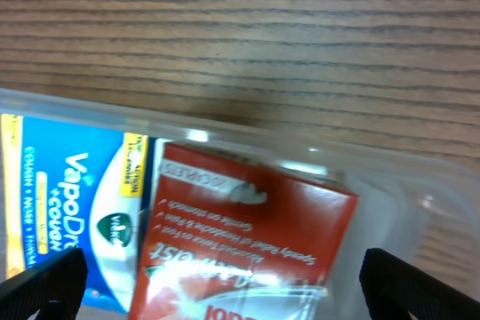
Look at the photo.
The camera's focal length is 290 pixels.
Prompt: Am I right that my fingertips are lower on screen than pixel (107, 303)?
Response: no

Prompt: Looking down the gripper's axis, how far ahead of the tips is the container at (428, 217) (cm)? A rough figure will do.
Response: 7

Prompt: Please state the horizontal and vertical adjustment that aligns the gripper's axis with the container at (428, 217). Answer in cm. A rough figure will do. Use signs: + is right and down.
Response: (12, 3)

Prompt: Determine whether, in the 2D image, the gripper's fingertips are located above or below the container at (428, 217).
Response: below

